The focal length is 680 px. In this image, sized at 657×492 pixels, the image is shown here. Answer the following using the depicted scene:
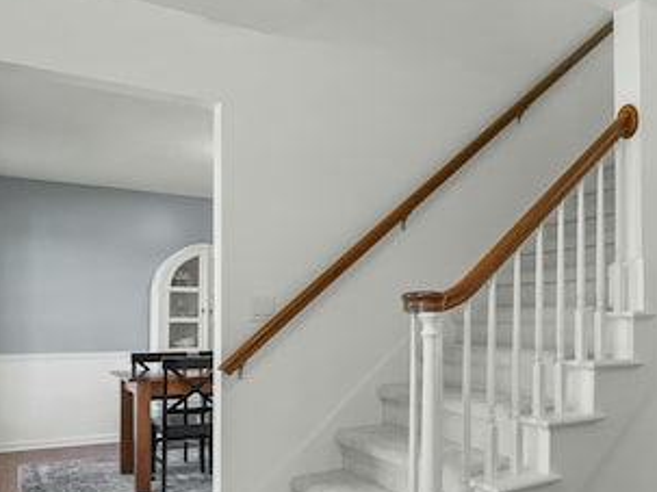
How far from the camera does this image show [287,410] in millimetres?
3085

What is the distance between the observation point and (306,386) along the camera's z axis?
3147 millimetres

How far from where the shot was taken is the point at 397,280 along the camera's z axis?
135 inches

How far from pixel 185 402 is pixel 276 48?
8.23 feet

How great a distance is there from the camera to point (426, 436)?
1.99 metres

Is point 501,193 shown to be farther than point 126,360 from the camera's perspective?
No

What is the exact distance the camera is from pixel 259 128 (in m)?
3.16

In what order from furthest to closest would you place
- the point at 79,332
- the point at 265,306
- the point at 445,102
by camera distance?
the point at 79,332, the point at 445,102, the point at 265,306

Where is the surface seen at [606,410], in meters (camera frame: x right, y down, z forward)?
(1.07, 0.63, 2.48)

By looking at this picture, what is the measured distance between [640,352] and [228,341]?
1.73 metres

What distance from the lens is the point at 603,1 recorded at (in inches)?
113

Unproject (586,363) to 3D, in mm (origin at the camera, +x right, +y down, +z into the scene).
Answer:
(996, 449, 2501)

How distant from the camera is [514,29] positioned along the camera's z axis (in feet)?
11.5

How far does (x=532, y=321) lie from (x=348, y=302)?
3.18 feet

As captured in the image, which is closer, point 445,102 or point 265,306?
point 265,306

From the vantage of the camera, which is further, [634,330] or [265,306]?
[265,306]

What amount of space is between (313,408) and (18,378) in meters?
4.21

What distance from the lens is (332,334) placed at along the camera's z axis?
127 inches

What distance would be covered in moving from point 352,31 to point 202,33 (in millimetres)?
710

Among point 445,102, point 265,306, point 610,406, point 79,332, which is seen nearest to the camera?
point 610,406

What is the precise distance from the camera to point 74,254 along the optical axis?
6739 millimetres

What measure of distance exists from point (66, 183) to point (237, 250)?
14.0 feet

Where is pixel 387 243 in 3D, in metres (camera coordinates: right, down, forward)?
(0.30, 0.00, 3.41)
